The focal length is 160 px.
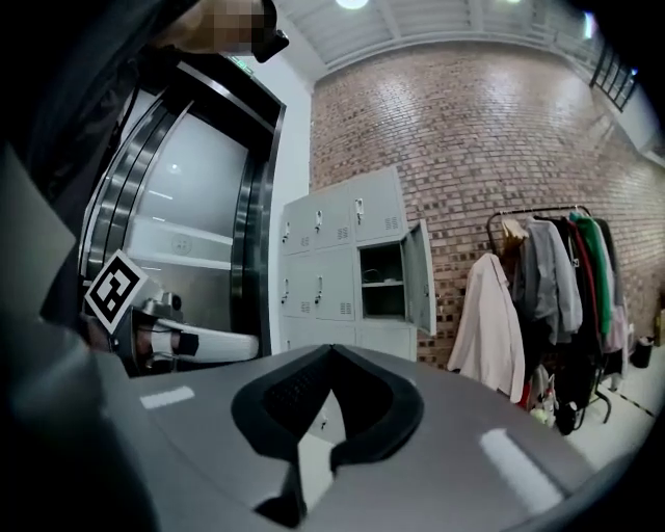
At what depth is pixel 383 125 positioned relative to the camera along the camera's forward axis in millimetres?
1350

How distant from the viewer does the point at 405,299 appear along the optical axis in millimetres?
725

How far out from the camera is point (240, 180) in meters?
1.153

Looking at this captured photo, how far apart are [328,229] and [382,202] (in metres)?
0.373

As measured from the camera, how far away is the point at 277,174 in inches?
50.51

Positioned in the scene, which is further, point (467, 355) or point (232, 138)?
point (232, 138)

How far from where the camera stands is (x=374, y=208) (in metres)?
0.869

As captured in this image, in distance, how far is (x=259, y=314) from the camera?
978 millimetres

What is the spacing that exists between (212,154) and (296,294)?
1.309m

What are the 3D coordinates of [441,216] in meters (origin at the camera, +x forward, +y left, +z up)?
(1.048, -0.823, 0.371)

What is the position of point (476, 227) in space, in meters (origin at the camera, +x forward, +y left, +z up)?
(0.913, -1.053, 0.280)

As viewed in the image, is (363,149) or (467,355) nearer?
(467,355)

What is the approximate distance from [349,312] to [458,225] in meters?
1.019

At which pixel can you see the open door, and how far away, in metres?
(422, 275), 0.548 metres

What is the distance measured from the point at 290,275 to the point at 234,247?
498mm

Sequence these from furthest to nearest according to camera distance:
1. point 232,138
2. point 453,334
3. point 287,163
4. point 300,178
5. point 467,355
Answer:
point 300,178, point 287,163, point 232,138, point 453,334, point 467,355

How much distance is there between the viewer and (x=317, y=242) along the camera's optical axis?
3.392 feet

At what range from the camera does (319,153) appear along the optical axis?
5.569 feet
